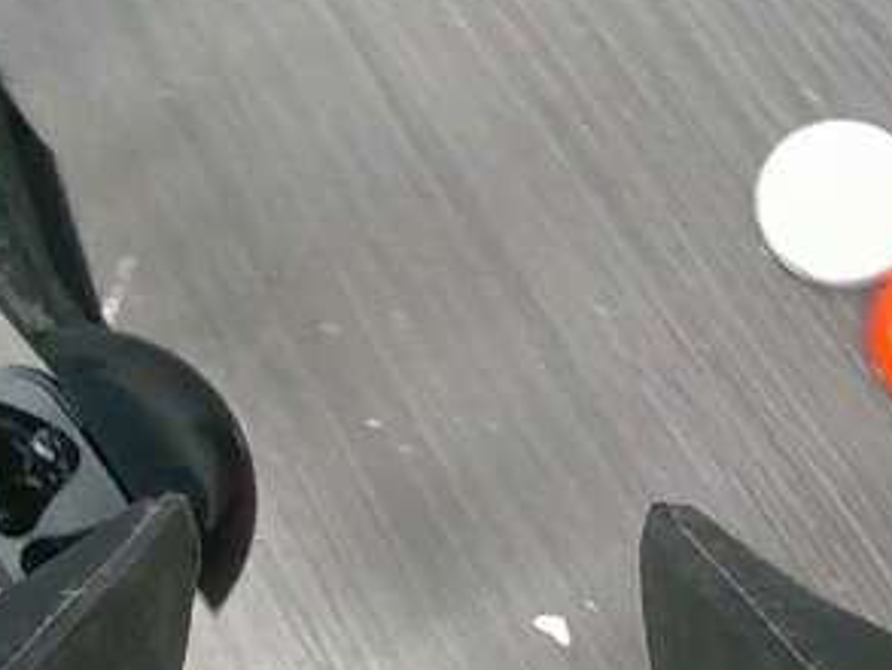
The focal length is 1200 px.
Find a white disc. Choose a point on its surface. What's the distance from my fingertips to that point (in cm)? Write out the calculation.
Where the fingertips would meet: pixel (413, 525), depth ≈ 14.9 cm
White disc: pixel (844, 199), depth ≈ 35.0 cm
Ahead = object depth − fingertip depth = 35.0 − 14.9 = 20.1 cm
Right of the fingertips ≈ 12.3 cm
Down from the fingertips ≈ -7.1 cm
Straight-line distance = √(ahead² + right² + down²) = √(20.1² + 12.3² + (-7.1)²) = 24.6 cm
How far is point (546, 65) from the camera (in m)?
0.39
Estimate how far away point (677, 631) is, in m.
0.13
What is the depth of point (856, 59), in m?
0.38
